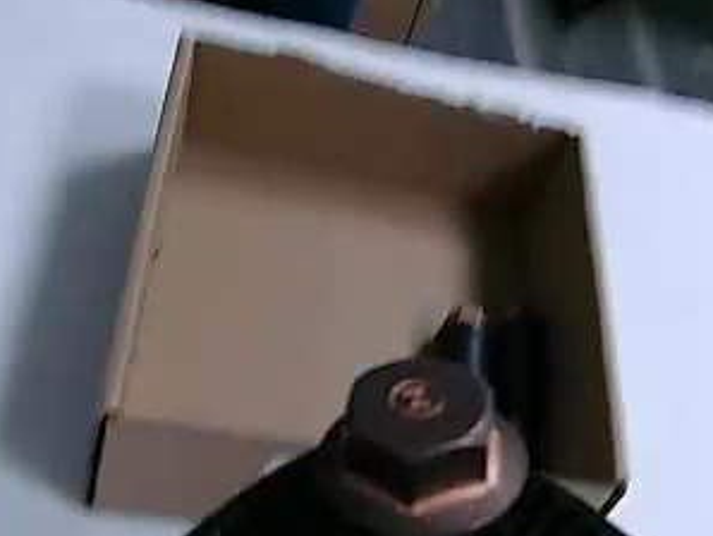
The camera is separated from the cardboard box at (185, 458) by 30.2 cm.
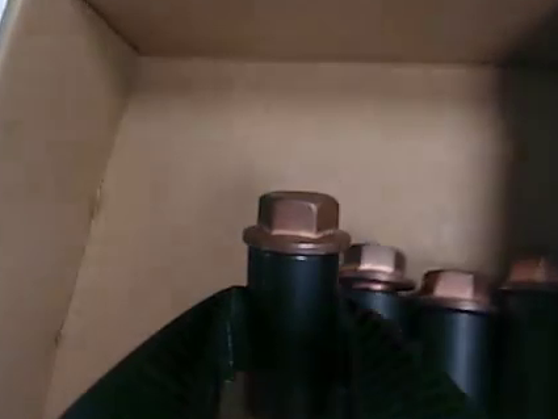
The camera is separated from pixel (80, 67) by 17.8 cm.
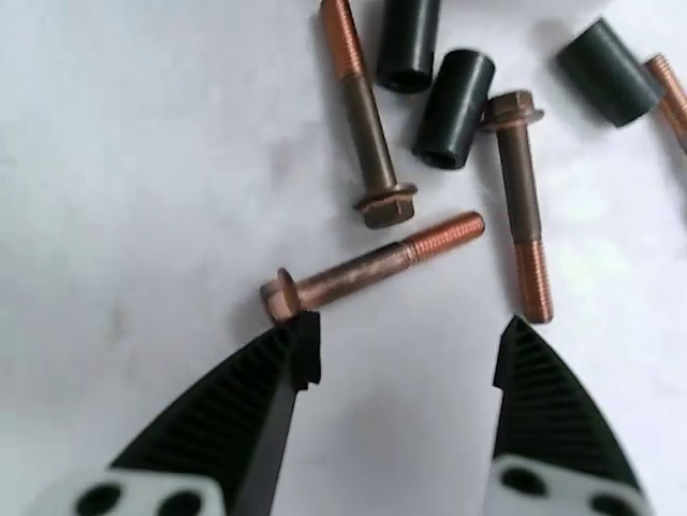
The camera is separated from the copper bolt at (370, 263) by 14.5 cm.
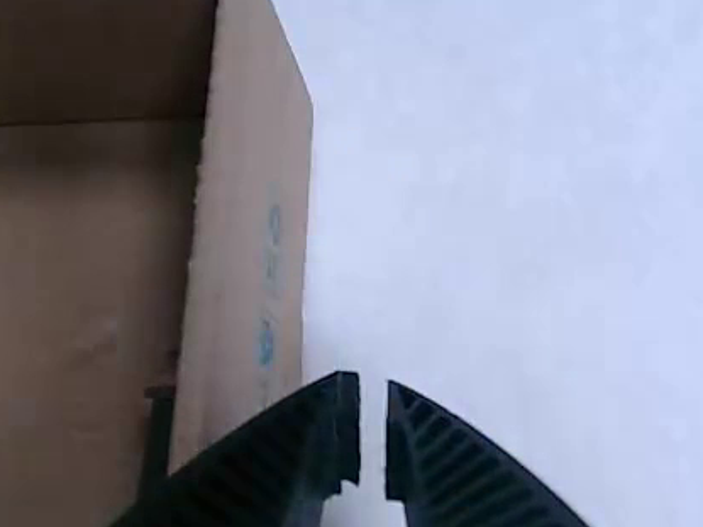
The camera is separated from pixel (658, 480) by 13.9 cm.
